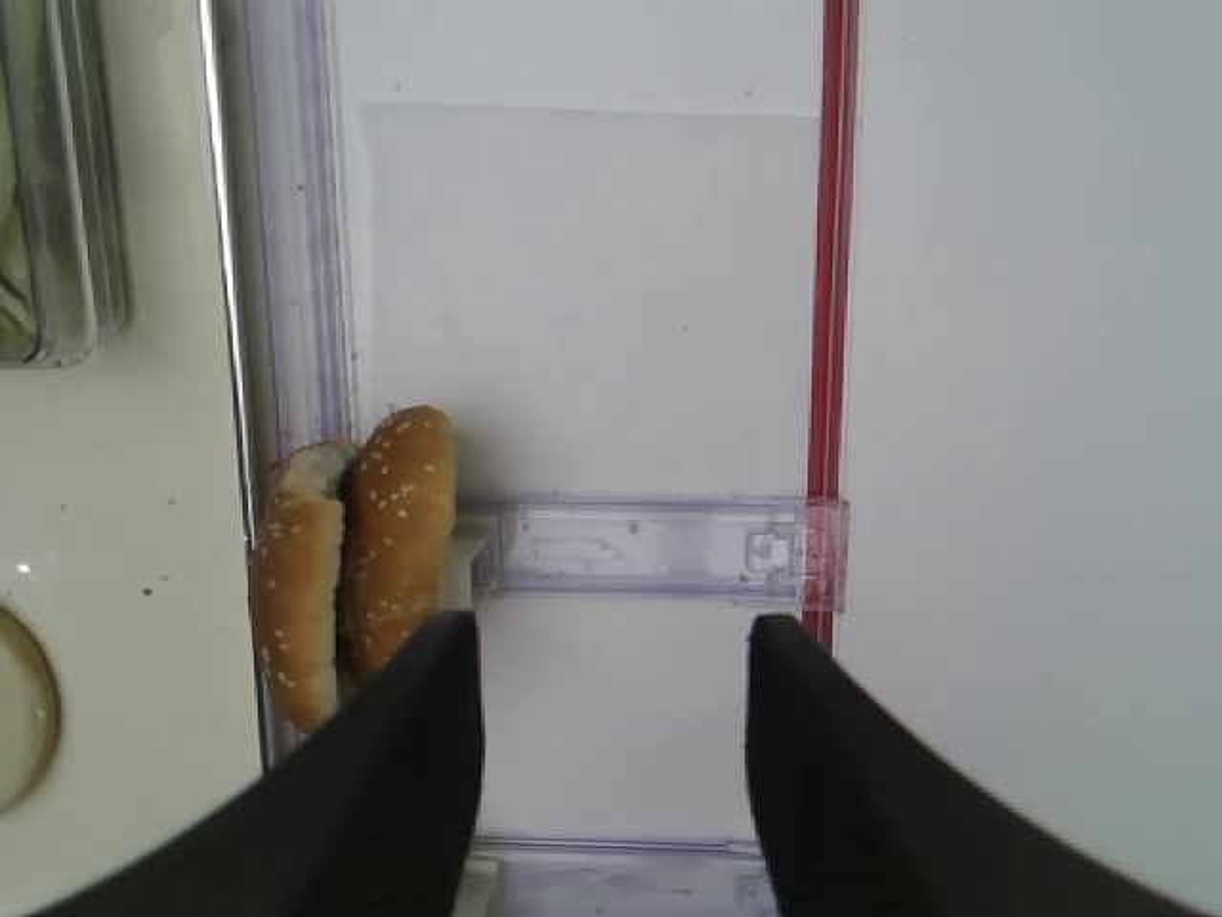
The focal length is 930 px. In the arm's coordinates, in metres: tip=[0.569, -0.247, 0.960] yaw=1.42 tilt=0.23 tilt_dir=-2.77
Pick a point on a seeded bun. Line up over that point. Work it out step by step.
Seeded bun: at (401, 501)
Going straight down, the gripper lands at: (678, 424)
Error right in the image ≈ -0.069 m
Error up in the image ≈ -0.007 m
Image right, in the arm's axes = (cos(yaw), sin(yaw)) = (cos(1.42), sin(1.42)) = (0.150, 0.989)
Image up, in the arm's axes = (-sin(yaw), cos(yaw)) = (-0.989, 0.150)
Move = error right * image right + error up * image up = -0.069 * (0.150, 0.989) + (-0.007) * (-0.989, 0.150) = (-0.003, -0.069) m
New position = tip + move = (0.569, -0.247) + (-0.003, -0.069) = (0.566, -0.316) m
Distance to move = sqrt((-0.003)^2 + (-0.069)^2) = 0.069 m
Lined up already (within 0.02 m)? 0.069 >= 0.02, so no
